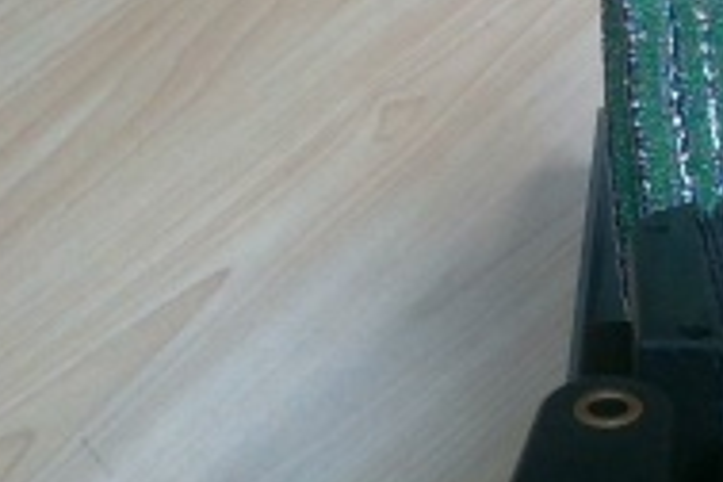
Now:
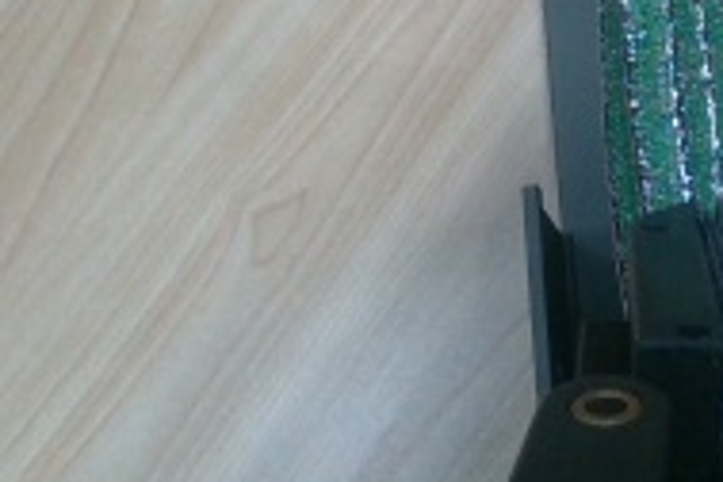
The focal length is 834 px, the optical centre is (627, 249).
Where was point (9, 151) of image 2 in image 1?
[208, 24]
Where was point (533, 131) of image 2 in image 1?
[596, 92]
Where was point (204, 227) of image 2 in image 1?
[345, 107]
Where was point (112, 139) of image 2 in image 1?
[288, 33]
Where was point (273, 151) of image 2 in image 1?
[406, 66]
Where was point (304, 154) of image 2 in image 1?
[428, 73]
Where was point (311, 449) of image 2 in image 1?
[394, 273]
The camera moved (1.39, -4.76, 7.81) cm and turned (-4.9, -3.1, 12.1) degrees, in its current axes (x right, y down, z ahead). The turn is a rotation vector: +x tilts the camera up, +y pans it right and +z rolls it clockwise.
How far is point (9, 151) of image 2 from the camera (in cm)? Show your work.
Same point in image 1: (208, 24)
Lens distortion: too large to triangulate
Depth: about 21.8 cm
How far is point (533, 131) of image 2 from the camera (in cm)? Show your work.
Same point in image 1: (596, 92)
Lens distortion: small
Without the rotation = (596, 92) rotated by (4.9, 3.1, -12.1) degrees = (600, 23)
Shift in y = 23 - 131 = -108 px
Pixels from centre = 23 - 249 = -226 px
Depth = (focal length * move down - pixels from centre * move ahead) / shift = (834 * (-4.76) - (-226) * 7.81) / (-108) = (-3969.84 - (-1765.06)) / (-108) = -2204.78 / (-108) = 20.4 cm
